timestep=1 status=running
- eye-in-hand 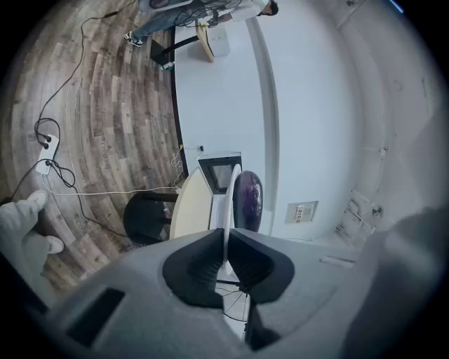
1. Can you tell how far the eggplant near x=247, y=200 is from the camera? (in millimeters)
It's about 137 mm away.
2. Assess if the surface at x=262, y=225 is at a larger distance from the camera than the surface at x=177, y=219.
yes
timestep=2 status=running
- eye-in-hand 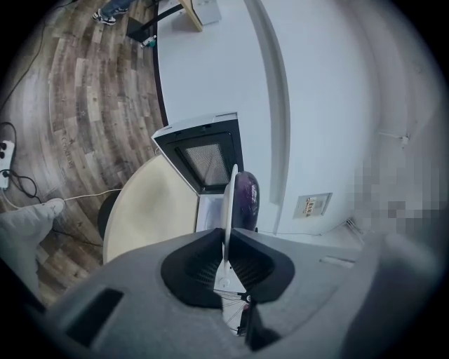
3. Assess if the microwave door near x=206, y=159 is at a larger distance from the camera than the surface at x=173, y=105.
no
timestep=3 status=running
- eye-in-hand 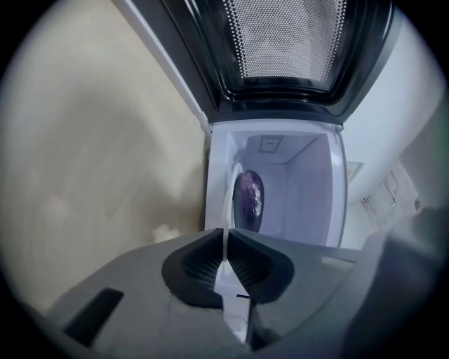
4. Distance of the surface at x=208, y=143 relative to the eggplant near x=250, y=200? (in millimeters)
Straight line: 146 mm.
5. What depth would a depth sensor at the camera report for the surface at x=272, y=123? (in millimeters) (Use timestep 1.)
Somewhere near 1256 mm.
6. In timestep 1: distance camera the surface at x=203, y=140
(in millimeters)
Maybe 1494 mm.
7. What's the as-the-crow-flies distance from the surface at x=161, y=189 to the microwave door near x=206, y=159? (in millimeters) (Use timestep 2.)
It's about 171 mm.
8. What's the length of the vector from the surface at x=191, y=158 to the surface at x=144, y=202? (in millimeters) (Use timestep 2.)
Straight line: 193 mm.
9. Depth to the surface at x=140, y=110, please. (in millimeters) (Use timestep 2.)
Estimated at 828 mm.
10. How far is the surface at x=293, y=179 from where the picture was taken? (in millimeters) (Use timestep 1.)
Somewhere near 1330 mm.
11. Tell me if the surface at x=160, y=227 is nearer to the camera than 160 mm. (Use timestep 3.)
yes
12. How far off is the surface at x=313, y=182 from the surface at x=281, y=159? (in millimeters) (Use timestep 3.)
Somewhere around 181 mm.
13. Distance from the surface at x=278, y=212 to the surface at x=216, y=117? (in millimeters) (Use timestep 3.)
About 378 mm.
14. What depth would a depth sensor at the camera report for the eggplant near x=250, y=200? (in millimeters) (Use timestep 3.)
Estimated at 139 mm.
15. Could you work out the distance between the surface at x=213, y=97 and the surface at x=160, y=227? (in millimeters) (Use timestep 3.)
Just about 180 mm.
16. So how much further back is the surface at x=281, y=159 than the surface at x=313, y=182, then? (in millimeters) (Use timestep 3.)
Close to 164 mm.
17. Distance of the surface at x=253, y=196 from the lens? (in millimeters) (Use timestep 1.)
It's about 139 mm away.
